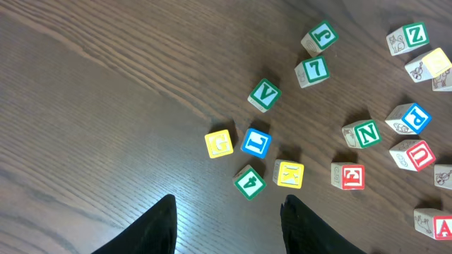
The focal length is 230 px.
Compared to 5.4 cm, is the yellow cube at <219, 143> wider? Nope
Check whether the width of the blue-faced cube at <256, 142> is under 6.5 cm. Yep
Estimate the camera's range to the yellow cube at <219, 143>. Use cm. Number only. 28.4
